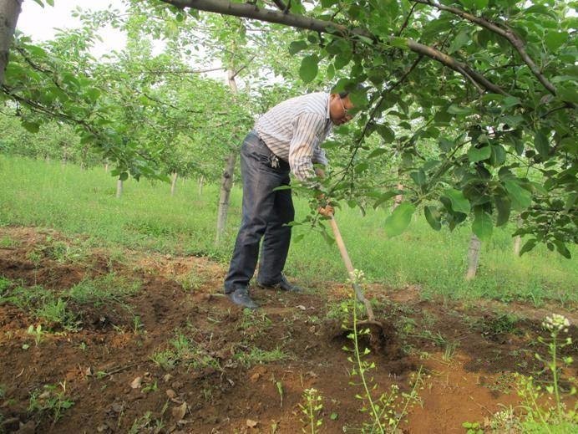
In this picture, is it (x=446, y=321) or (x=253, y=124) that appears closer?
(x=446, y=321)

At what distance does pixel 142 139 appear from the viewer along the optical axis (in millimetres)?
4203

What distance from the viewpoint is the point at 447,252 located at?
7.22 metres

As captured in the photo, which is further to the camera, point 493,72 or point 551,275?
point 551,275

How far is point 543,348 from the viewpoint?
2.82 metres

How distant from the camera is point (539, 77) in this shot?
4.32 ft

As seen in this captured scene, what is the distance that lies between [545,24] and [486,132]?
0.60 meters

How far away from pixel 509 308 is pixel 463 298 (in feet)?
1.37

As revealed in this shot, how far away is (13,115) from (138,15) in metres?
3.73

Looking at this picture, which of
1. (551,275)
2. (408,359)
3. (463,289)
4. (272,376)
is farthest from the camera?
(551,275)

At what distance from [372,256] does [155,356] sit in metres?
4.25

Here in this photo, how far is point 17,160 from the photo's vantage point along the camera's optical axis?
14.1 m

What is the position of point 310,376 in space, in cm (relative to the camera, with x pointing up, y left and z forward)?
(-81, -11, 214)

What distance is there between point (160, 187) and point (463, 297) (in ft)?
38.4

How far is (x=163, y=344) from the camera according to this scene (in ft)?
7.63

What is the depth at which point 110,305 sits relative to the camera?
2.79 meters

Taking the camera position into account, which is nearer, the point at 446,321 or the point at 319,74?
the point at 446,321

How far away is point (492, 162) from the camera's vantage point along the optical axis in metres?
1.28

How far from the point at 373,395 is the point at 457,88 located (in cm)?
147

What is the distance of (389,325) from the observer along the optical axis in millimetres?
2838

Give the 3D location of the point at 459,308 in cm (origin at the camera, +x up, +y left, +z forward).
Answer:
(-82, -153, 378)

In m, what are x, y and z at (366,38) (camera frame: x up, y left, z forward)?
(0.58, -0.25, 1.37)

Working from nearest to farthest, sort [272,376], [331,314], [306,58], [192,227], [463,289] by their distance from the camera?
[306,58]
[272,376]
[331,314]
[463,289]
[192,227]
